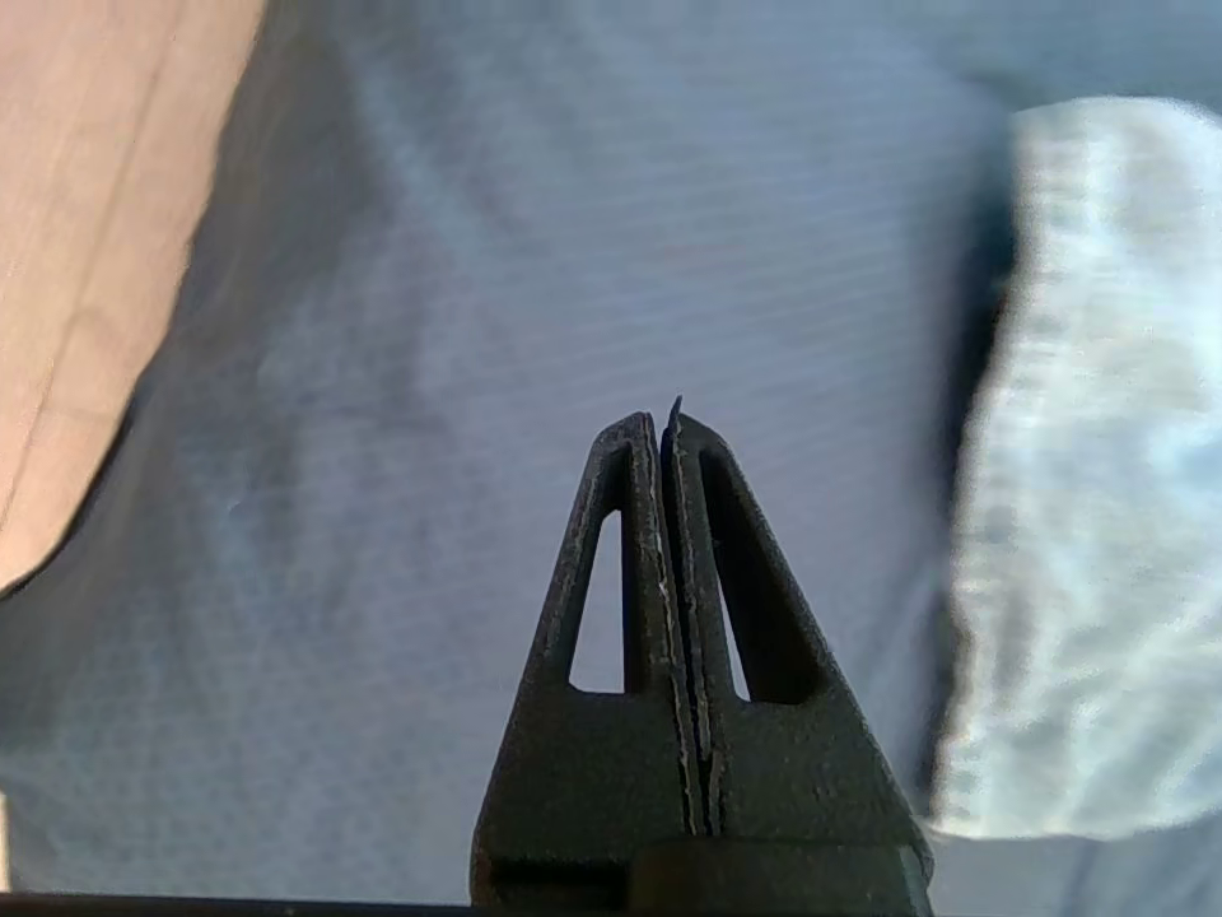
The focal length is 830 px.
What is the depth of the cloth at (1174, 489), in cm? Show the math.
True span ~ 29.2 cm
Endpoints: (1151, 828), (1201, 111)
Span in the image = sqrt((1201 - 1151)**2 + (828 - 111)**2) = 719 px
Distance = focal length * true span / span in the image = 830 * 29.2 / 719 = 33.7 cm
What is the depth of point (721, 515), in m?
0.105
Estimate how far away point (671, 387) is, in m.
0.259
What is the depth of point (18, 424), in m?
0.645
